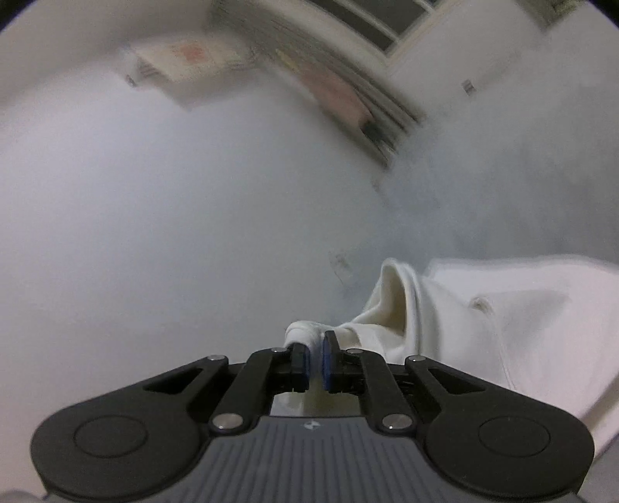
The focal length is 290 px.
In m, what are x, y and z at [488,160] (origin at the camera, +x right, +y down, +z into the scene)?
(0.375, -0.230, 0.493)

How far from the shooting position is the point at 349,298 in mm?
607

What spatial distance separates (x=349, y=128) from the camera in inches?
93.76

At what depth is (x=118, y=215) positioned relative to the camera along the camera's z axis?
1039 millimetres

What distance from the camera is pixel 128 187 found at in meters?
1.106

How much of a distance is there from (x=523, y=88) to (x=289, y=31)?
2137mm

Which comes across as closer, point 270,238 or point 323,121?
point 270,238

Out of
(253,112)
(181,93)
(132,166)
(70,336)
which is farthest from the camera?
(253,112)

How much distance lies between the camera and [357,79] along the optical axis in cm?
192.7

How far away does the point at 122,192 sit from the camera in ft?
3.542

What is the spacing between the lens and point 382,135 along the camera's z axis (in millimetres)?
2158

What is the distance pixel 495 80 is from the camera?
30.52 inches

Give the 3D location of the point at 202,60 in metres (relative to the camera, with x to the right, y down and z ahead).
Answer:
(-0.742, -1.432, 1.474)

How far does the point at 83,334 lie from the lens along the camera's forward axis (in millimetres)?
792

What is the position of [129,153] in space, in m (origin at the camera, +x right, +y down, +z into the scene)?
(-0.928, -0.593, 1.166)

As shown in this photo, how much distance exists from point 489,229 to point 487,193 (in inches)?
4.49

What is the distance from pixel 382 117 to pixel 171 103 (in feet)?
5.264

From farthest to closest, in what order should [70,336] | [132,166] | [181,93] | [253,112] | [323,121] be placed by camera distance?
[323,121] > [253,112] > [181,93] > [132,166] > [70,336]

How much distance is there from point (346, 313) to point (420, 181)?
0.470 m

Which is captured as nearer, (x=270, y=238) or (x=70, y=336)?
(x=70, y=336)

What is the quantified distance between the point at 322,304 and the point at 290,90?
195.8cm

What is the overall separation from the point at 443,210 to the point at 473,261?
0.718 ft

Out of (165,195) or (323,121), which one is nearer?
(165,195)
